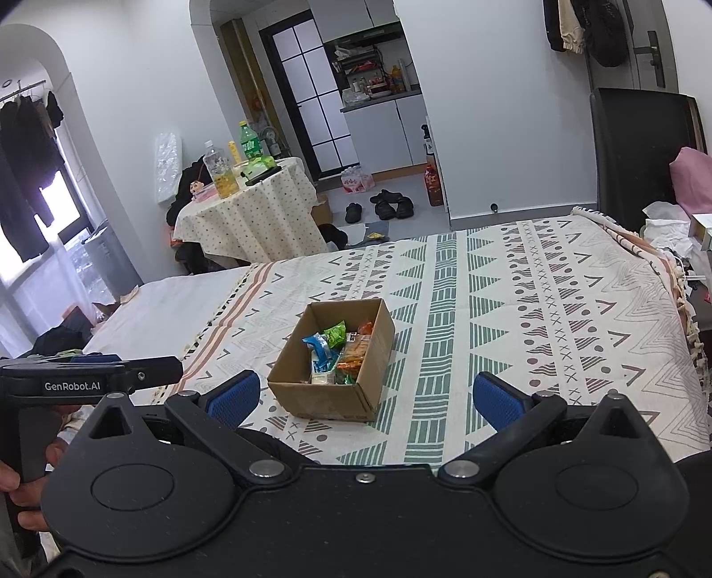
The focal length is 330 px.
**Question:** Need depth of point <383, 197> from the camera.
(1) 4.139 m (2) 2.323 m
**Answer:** (2)

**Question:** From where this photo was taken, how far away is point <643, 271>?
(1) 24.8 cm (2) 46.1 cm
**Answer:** (2)

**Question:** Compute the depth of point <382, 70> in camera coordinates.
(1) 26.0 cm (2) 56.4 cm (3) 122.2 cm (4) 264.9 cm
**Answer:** (4)

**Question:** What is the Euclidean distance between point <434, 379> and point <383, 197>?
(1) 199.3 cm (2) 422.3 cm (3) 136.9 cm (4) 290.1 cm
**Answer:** (1)

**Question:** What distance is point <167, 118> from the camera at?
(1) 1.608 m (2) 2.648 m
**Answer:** (1)

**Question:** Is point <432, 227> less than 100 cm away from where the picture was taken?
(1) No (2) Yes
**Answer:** (1)

